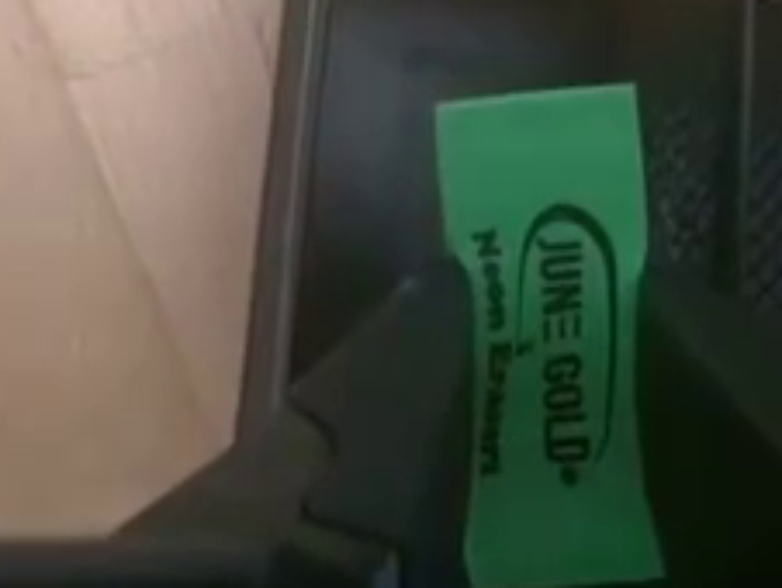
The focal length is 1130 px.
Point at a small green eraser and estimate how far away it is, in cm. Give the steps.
Location: (538, 150)
Endpoints: (536, 95), (569, 585)
Span in the image = √((569 − 536)² + (585 − 95)²) = 491 px
Real span ≈ 4.4 cm
Depth = focal length × real span ÷ span in the image = 1130 × 4.4 ÷ 491 = 10.1 cm
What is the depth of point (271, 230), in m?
0.139
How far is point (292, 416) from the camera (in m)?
0.072
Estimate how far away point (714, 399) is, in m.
0.082
